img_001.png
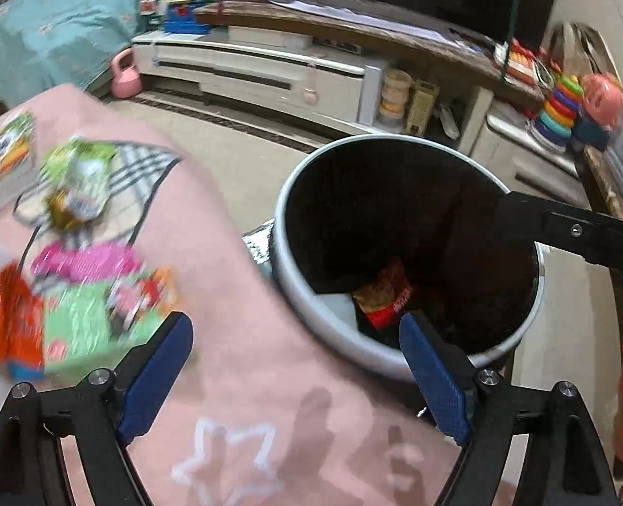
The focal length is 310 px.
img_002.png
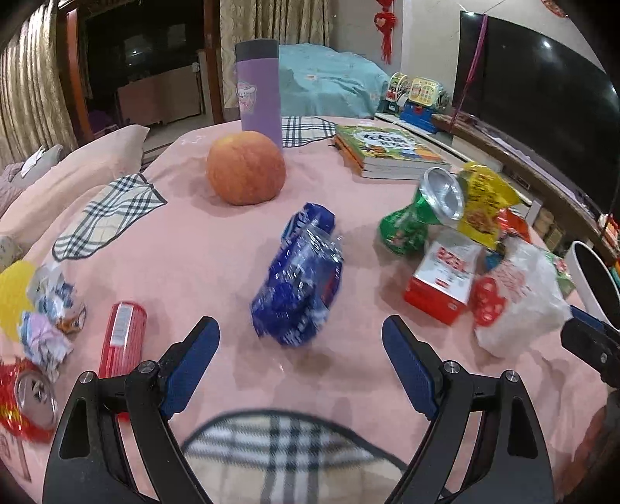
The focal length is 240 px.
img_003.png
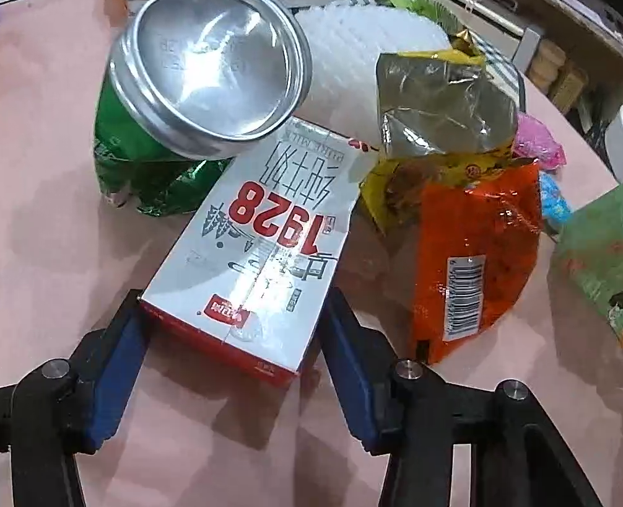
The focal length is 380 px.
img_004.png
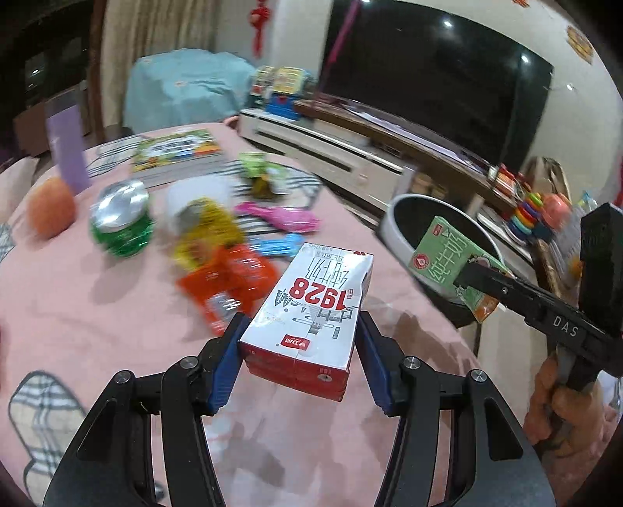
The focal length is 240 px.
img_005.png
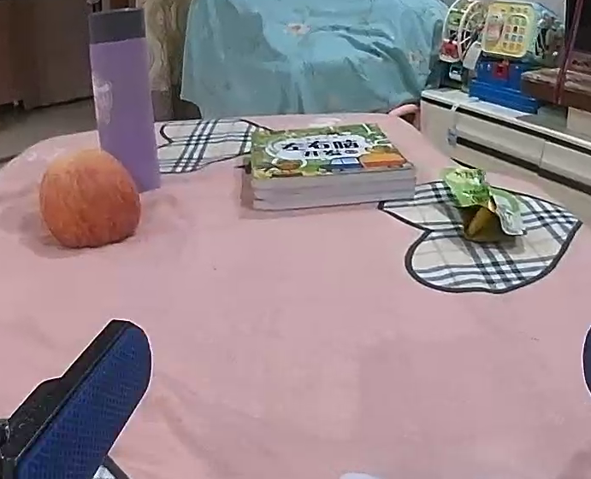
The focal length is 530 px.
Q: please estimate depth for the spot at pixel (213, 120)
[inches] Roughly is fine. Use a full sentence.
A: Relative to the camera, the spot at pixel (213, 120) sits at a depth of 30 inches.
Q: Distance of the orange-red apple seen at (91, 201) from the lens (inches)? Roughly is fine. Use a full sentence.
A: The orange-red apple seen at (91, 201) sits 17 inches from the camera.
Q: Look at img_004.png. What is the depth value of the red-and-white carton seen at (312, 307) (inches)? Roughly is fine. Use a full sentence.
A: The range from the camera to the red-and-white carton seen at (312, 307) is 4 inches.
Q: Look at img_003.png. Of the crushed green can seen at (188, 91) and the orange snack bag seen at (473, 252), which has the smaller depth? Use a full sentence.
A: Looking at the crushed green can seen at (188, 91) and the orange snack bag seen at (473, 252), the camera sits closer to the crushed green can.
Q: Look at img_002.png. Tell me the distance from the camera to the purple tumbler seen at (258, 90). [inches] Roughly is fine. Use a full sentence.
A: The distance between the lens and the purple tumbler seen at (258, 90) is 11 inches.
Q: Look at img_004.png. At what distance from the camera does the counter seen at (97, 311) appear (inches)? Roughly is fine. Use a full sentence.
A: The scene depth at the counter seen at (97, 311) is 7 inches.
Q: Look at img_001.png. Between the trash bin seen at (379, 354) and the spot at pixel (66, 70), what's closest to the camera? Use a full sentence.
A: Between the trash bin seen at (379, 354) and the spot at pixel (66, 70), the lens is nearest to the trash bin seen at (379, 354).
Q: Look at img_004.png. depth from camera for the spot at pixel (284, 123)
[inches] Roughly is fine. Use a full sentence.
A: The depth of the spot at pixel (284, 123) is 50 inches.
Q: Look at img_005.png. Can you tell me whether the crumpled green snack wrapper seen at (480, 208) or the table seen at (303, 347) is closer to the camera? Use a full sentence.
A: Of the crumpled green snack wrapper seen at (480, 208) and the table seen at (303, 347), the one in front from the camera's view is the table.
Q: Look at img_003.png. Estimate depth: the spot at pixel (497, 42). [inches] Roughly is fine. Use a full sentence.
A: The image puts the spot at pixel (497, 42) at a depth of 34 inches.
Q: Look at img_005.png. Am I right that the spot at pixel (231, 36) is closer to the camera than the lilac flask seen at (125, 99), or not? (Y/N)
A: N
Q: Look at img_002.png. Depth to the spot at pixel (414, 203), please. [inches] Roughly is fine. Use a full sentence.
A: The camera is separated from the spot at pixel (414, 203) by 6 inches.
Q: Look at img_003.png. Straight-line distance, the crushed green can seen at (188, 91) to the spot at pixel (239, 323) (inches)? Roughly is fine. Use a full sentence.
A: A string stretched from the crushed green can seen at (188, 91) to the spot at pixel (239, 323) would measure 2 inches.
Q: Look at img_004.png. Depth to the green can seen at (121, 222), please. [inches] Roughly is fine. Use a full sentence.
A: The green can seen at (121, 222) has a depth from the camera of 7 inches.
